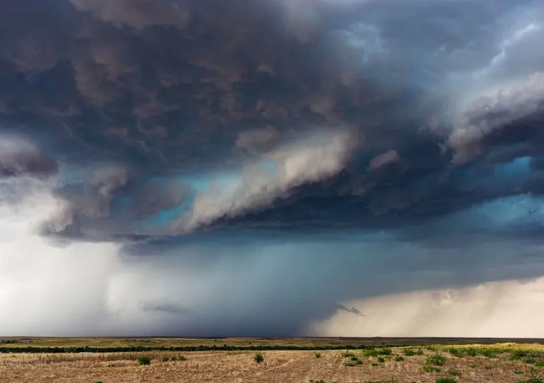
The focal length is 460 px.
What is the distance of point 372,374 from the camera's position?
46.9 m

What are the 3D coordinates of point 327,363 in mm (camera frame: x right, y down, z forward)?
(7509, 23138, 62125)

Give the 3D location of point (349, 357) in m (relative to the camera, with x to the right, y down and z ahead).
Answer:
(12.11, 25.99, 72.06)

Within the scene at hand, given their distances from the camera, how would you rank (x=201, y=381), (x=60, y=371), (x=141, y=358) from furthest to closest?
(x=141, y=358) > (x=60, y=371) > (x=201, y=381)

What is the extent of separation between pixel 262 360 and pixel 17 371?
31186mm

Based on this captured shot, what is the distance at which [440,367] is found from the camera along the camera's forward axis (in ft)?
173

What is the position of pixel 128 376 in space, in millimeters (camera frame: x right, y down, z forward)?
(-14888, 19113, 47688)

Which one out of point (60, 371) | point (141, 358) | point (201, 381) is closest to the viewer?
point (201, 381)

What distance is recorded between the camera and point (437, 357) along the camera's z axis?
211 feet

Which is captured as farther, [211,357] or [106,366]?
[211,357]

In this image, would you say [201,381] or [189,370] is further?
[189,370]

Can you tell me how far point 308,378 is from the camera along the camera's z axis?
143 feet

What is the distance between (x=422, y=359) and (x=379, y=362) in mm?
7058

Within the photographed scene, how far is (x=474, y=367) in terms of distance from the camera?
5341cm

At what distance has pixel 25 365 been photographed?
6278cm

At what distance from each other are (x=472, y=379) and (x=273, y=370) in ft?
69.5

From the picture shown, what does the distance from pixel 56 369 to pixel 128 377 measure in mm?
15686

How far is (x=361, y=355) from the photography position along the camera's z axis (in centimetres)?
7412

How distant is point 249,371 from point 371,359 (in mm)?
23174

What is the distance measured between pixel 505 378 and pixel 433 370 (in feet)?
24.7

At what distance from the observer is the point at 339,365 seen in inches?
2253

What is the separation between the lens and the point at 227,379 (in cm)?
4384
